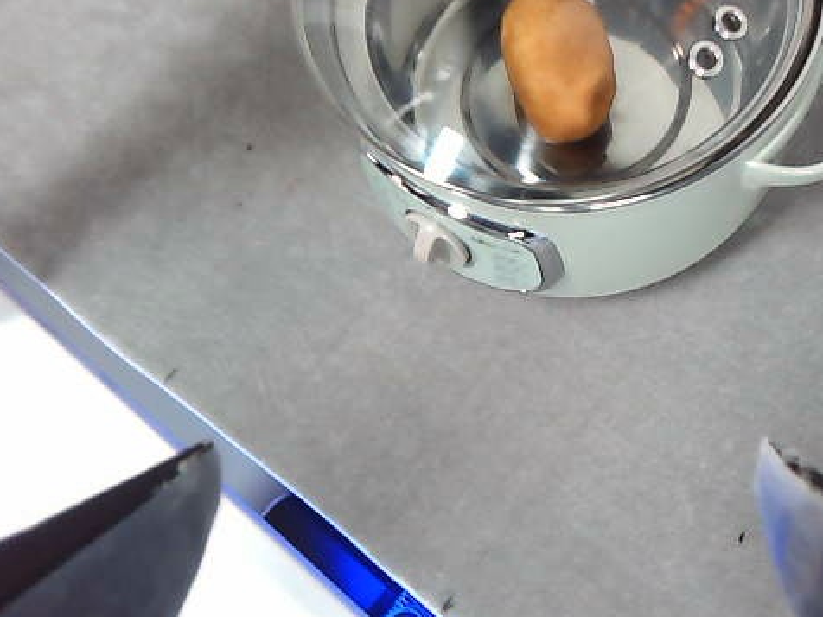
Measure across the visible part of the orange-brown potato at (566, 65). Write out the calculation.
Physical size: about 5.6 cm
Edge pixels: (507, 75), (613, 58)
Apparent size = sqrt((613 - 507)^2 + (75 - 58)^2) = 107 px
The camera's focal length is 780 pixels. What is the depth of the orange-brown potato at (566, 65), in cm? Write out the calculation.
Depth = focal length * physical size / apparent size = 780 * 5.6 / 107 = 40.8 cm
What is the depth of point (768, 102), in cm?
35.2
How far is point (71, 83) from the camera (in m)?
0.56
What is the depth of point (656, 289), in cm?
46.8
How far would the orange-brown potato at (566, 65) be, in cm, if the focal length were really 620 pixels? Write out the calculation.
Depth = focal length * physical size / apparent size = 620 * 5.6 / 107 = 32.4 cm
